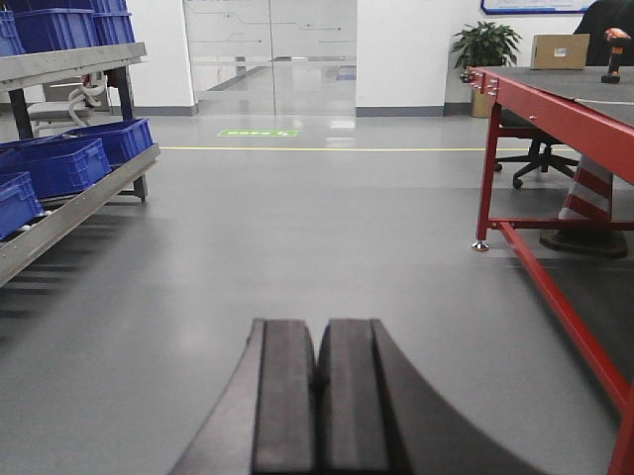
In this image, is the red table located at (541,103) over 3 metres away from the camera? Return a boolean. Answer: false
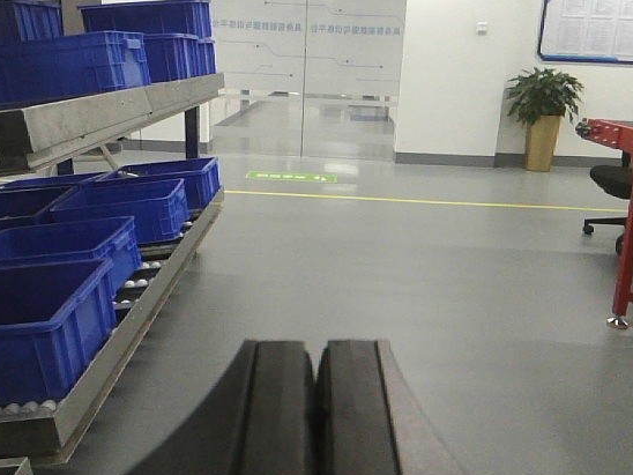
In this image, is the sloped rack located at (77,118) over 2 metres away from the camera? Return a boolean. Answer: false
